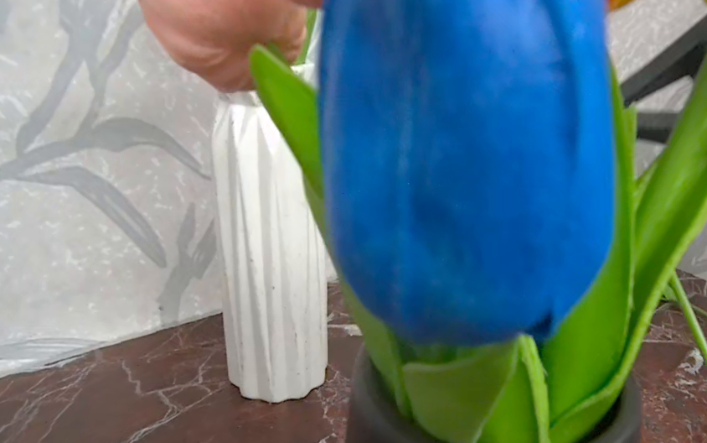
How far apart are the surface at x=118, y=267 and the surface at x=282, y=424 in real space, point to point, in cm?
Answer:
Roughly 23.9 cm in a straight line.
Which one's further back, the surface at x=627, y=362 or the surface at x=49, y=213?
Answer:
My answer is the surface at x=49, y=213.
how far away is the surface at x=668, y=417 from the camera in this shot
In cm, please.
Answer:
The surface at x=668, y=417 sits about 43.1 cm away.
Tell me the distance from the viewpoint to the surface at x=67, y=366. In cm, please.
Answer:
Looks like 51.0 cm.
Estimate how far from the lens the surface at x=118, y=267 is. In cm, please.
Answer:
Depth: 57.2 cm.
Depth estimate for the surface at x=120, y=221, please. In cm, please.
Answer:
It's roughly 56.4 cm from the lens.
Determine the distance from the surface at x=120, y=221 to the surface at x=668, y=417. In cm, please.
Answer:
Roughly 51.9 cm in a straight line.
